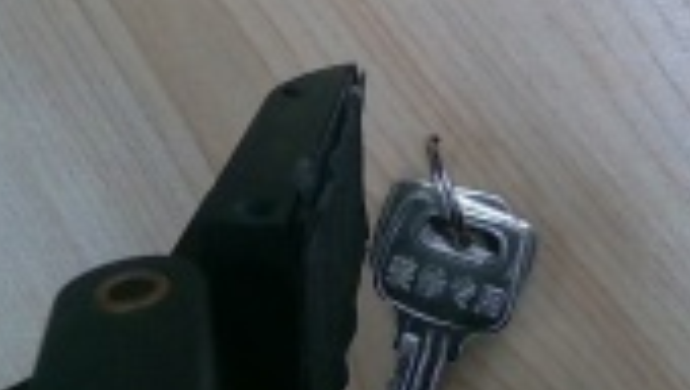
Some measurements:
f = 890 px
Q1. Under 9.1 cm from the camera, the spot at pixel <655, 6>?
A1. nope

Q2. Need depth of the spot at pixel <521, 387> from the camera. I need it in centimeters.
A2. The camera is 15.7 cm from the spot at pixel <521, 387>.

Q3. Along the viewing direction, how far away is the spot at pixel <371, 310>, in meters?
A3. Approximately 0.163 m.

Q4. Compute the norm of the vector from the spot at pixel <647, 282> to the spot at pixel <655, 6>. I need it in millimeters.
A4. They're about 50 mm apart.

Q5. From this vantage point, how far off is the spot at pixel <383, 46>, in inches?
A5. Roughly 6.4 in.

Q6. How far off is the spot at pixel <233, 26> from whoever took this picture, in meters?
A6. Close to 0.170 m.

